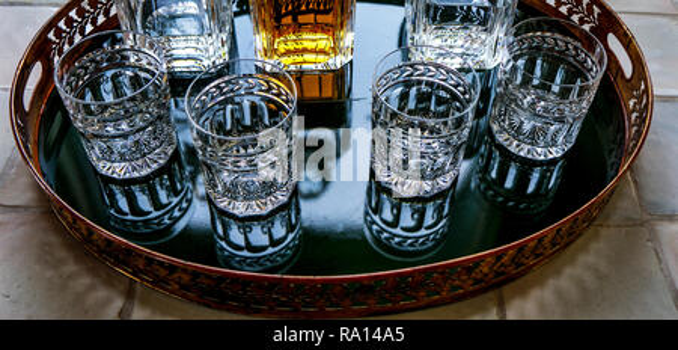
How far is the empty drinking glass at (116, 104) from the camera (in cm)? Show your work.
Opposite edges: (117, 30), (118, 179)
True span ≈ 16.8 cm
Span in the image = √((118 - 117)² + (179 - 30)²) = 149 px
Focal length ≈ 710 px
Distance from the camera = focal length · true span / span in the image = 710 · 16.8 / 149 = 80.1 cm
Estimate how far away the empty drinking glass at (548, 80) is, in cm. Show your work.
Opposite edges: (566, 20), (528, 159)
True span ≈ 17.0 cm
Span in the image = √((566 - 528)² + (159 - 20)²) = 144 px
Distance from the camera = focal length · true span / span in the image = 710 · 17.0 / 144 = 83.8 cm
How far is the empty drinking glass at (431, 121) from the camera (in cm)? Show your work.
Opposite edges: (424, 45), (424, 197)
True span ≈ 16.9 cm
Span in the image = 197 - 45 = 152 px
Distance from the camera = focal length · true span / span in the image = 710 · 16.9 / 152 = 78.9 cm
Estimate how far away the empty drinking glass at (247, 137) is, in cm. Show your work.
Opposite edges: (240, 58), (240, 217)
True span ≈ 17.1 cm
Span in the image = 217 - 58 = 159 px
Distance from the camera = focal length · true span / span in the image = 710 · 17.1 / 159 = 76.4 cm
